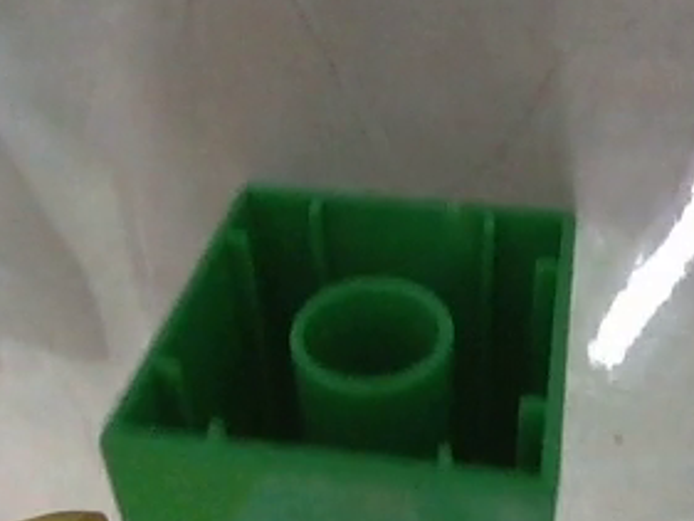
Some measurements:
What is the true 3D distance from pixel (181, 193) to pixel (314, 280)? Tell me briefly.
Looks like 0.016 m.
pixel (369, 23) further from lens than pixel (668, 477)
(Y/N)
N
Can you tell how far pixel (371, 514) is from the camera? Tell me briefly.
Approximately 0.069 m.
What is the depth separation between pixel (181, 193) and pixel (53, 408), the farther of the two? Tell me briefly.
Just about 0.025 m.
What distance is pixel (272, 285) from the camera at? Tell me briefly.
About 0.095 m from the camera.
How far do you reckon pixel (369, 23) is from pixel (53, 408)? Tell me briefly.
About 0.066 m apart.
How far into the scene is pixel (314, 280), counting from the camera? Tell me briefly.
The camera is 0.093 m from pixel (314, 280).
